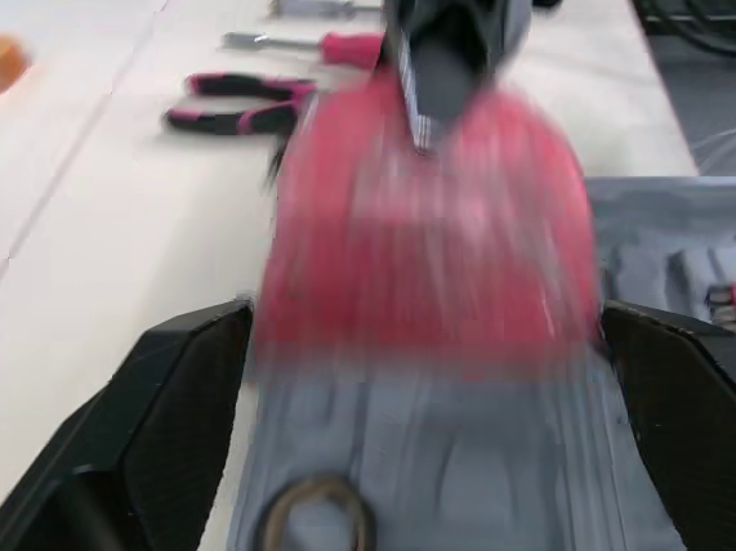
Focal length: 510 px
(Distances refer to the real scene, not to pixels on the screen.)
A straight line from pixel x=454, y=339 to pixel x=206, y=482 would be 5 cm long.
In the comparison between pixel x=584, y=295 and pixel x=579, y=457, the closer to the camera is pixel x=584, y=295.
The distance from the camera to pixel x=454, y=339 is 9 cm.
